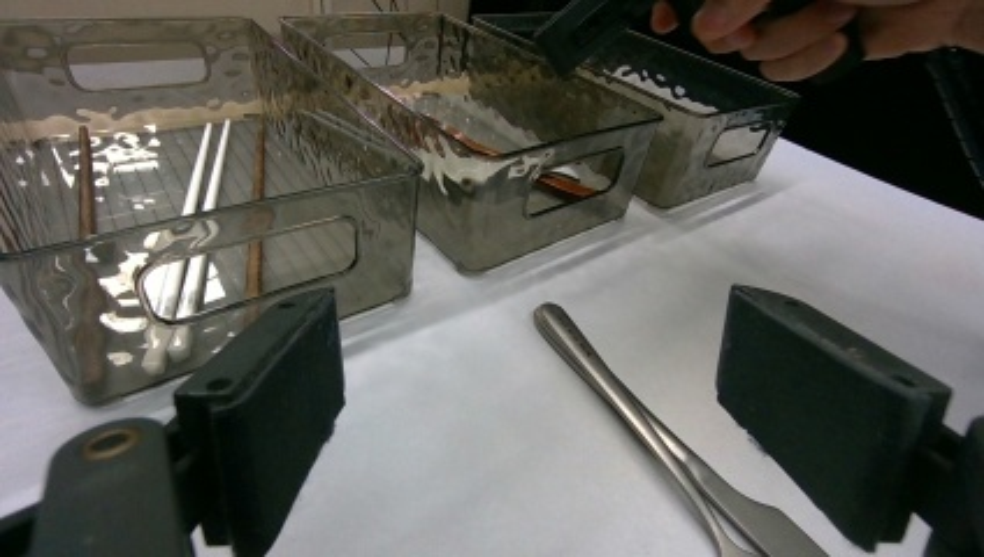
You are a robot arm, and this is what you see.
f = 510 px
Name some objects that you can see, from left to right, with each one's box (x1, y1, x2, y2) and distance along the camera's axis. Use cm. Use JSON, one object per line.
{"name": "clear gray plastic bin", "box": [0, 19, 420, 404], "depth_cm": 31.9}
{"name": "brown wooden chopstick", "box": [77, 125, 97, 239], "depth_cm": 30.2}
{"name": "white chopstick", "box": [142, 123, 211, 376], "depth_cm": 19.4}
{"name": "white chopstick", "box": [167, 121, 230, 362], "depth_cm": 25.3}
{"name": "brown wooden chopstick", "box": [246, 121, 265, 323], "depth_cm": 25.7}
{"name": "clear gray plastic bin", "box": [283, 14, 659, 274], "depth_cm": 25.4}
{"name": "clear gray plastic bin", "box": [473, 12, 798, 209], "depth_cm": 35.3}
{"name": "silver metal fork", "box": [534, 304, 826, 557], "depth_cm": 19.4}

